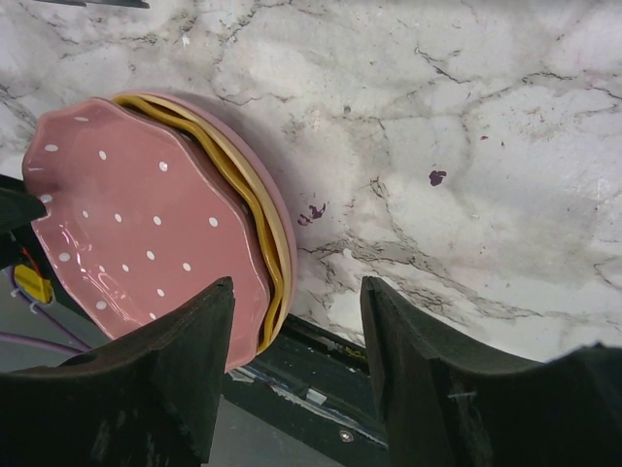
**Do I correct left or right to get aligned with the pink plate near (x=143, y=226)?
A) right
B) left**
B

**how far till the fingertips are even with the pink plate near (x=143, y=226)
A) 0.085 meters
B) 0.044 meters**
A

